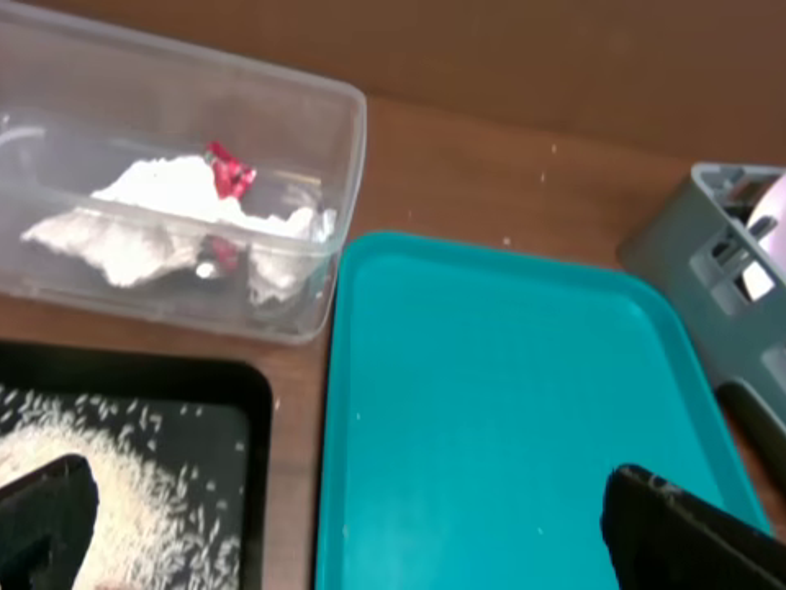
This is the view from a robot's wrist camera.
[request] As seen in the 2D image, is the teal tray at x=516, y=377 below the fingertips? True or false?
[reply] False.
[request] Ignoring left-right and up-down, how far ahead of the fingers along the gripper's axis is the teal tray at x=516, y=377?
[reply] 26.2 centimetres.
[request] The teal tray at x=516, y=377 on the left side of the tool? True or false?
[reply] False.
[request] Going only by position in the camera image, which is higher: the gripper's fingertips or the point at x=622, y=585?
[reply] The gripper's fingertips.
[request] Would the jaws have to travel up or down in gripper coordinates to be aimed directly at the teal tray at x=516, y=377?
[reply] Down.
